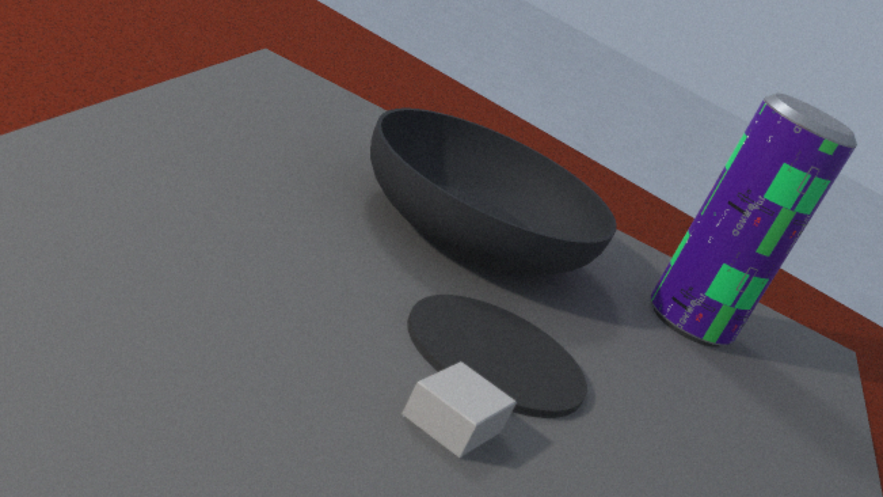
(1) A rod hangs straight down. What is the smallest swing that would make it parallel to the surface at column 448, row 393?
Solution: about 89°
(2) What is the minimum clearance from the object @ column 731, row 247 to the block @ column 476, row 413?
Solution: about 0.202 m
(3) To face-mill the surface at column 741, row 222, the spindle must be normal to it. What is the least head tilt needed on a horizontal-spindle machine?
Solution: about 0°
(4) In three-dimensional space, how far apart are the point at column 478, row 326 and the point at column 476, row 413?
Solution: about 0.099 m
